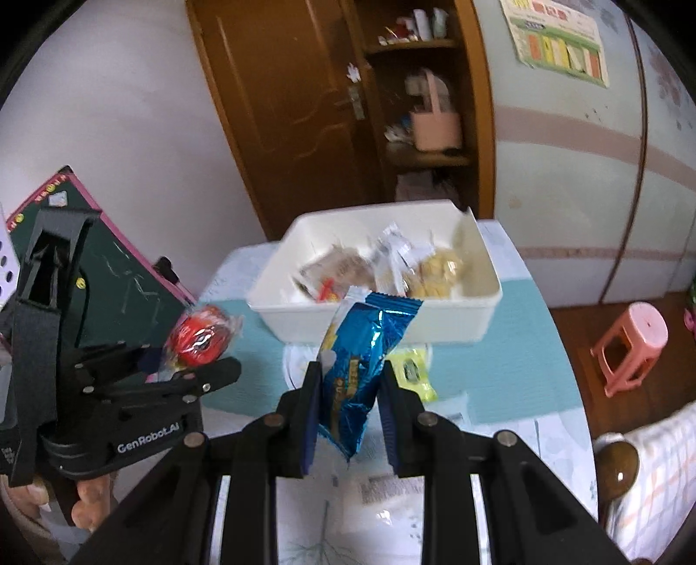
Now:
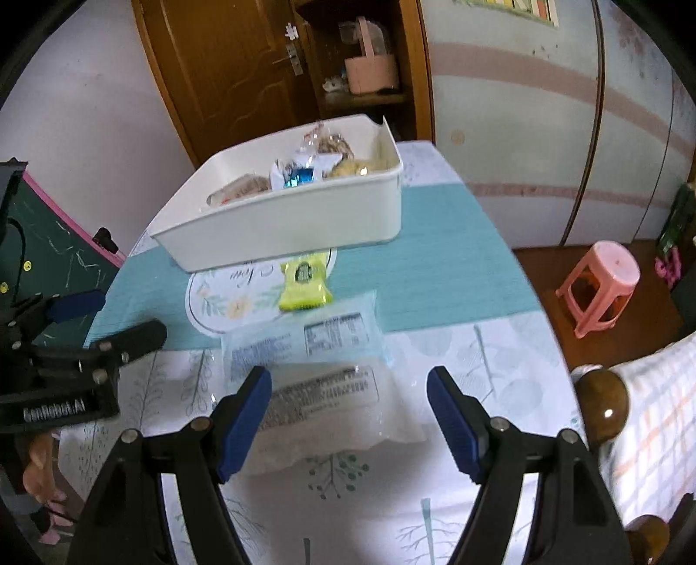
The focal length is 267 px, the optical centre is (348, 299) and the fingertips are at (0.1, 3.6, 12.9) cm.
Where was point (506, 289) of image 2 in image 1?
[558, 388]
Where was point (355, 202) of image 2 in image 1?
[458, 319]
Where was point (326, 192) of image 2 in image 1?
[437, 310]
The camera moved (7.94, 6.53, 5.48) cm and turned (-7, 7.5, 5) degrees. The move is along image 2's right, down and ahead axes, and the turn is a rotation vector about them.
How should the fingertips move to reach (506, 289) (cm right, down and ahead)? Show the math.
In image 1: (558, 388)
Lens distortion: too large to triangulate
Depth by eye ≈ 21.6 cm
Right of the camera ≈ 14.6 cm
Down from the camera ≈ -0.9 cm
From the fingertips = (right, down, depth) − fingertips = (14.6, -0.9, 21.6) − (0.1, 3.6, 12.9) = (14.5, -4.5, 8.7) cm
Between the fingers? no
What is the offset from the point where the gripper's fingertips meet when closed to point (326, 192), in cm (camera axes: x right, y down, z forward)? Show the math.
In image 1: (437, 310)
Lens distortion: too large to triangulate
Depth by eye ≈ 22.3 cm
Right of the camera ≈ -1.9 cm
Down from the camera ≈ -9.5 cm
From the fingertips = (right, down, depth) − fingertips = (-1.9, -9.5, 22.3) − (0.1, 3.6, 12.9) = (-2.0, -13.1, 9.4) cm
Between the fingers? no
